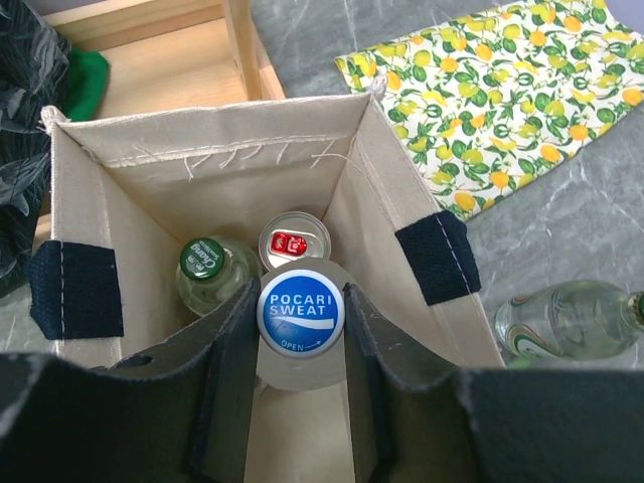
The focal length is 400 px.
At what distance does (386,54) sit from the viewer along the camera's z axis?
0.47 m

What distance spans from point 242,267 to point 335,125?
132 millimetres

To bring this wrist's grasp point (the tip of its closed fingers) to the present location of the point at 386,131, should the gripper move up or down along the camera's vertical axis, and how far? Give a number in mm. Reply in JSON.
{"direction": "up", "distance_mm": 66}

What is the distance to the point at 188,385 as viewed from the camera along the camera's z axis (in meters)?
0.07

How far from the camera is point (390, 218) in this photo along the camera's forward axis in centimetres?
18.2

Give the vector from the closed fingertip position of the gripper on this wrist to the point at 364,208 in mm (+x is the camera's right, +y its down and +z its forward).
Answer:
(30, -37, 64)

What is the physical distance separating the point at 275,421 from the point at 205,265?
0.672 ft

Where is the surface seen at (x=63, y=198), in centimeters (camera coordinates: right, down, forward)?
(-10.2, -1.8, 15.4)

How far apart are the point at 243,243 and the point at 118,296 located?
13.6 centimetres

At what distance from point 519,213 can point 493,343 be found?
13.38 inches

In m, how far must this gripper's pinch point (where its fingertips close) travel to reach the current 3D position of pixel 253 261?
0.15

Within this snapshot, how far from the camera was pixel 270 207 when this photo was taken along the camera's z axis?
287 mm

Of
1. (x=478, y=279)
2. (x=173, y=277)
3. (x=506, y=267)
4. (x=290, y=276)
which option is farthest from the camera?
(x=506, y=267)

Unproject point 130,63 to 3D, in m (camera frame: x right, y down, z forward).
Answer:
(-0.223, -0.211, 0.456)

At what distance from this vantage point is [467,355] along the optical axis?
162 mm

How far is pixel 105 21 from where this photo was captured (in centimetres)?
42.8

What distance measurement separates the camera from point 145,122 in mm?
165

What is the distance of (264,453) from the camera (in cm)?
36.1

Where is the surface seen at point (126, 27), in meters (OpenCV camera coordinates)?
(-0.221, -0.246, 0.443)

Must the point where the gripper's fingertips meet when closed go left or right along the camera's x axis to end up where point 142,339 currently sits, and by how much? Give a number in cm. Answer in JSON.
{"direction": "left", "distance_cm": 8.2}

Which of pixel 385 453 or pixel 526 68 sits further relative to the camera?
pixel 526 68

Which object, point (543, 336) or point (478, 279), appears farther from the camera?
point (543, 336)

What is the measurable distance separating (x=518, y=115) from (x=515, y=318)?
25.7 cm

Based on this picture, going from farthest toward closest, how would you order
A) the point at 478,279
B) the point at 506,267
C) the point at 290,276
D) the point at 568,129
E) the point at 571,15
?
1. the point at 571,15
2. the point at 568,129
3. the point at 506,267
4. the point at 478,279
5. the point at 290,276

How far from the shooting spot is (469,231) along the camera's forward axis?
43.6 cm

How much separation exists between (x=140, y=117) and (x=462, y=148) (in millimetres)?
384

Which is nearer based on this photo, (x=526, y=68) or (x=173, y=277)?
(x=173, y=277)
